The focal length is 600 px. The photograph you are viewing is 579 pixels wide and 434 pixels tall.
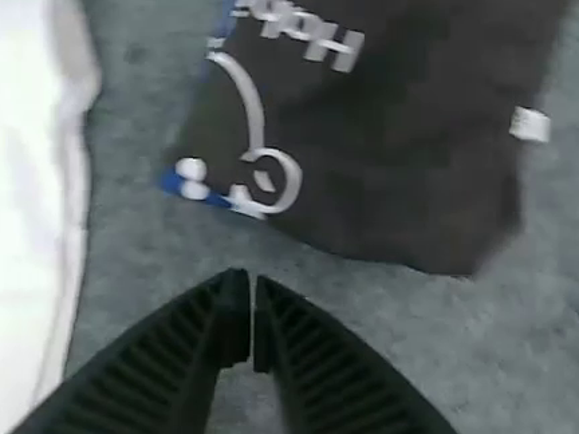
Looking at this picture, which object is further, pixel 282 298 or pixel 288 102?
pixel 288 102

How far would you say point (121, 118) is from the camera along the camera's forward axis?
282 mm

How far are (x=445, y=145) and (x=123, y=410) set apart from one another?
200 mm

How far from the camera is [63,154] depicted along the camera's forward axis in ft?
0.893

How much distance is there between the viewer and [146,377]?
0.327ft

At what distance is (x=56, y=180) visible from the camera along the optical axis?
0.894ft

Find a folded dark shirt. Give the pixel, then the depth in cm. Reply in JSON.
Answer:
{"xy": [386, 97], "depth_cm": 26.0}

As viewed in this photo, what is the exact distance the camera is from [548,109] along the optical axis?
0.322 meters

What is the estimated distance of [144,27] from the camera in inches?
11.15

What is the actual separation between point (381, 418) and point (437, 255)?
0.577 feet

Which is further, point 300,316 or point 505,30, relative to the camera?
point 505,30

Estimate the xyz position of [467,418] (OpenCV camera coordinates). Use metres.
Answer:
(0.090, 0.102, 0.313)

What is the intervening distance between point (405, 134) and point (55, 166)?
0.156m

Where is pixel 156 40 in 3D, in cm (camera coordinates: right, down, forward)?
(-6.3, -8.4, 28.4)

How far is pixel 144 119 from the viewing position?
28.3 cm

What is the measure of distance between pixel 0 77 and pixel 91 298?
10.5 cm

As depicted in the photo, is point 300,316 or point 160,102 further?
point 160,102

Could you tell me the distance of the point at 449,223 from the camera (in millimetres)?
257
